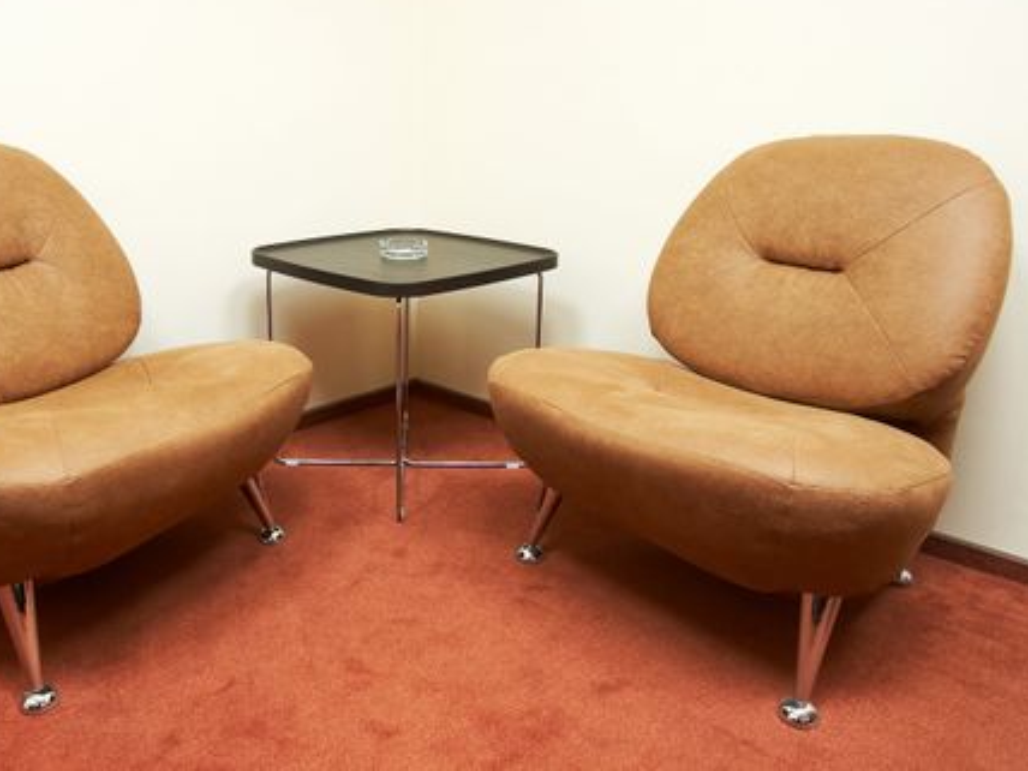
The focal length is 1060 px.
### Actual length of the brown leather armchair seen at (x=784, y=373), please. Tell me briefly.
0.85 meters or so.

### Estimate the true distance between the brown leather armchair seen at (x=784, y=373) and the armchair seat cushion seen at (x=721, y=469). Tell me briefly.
Best guess: 0.38 meters.

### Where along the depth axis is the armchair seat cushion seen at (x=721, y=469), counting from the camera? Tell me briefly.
Looks like 1.31 meters.

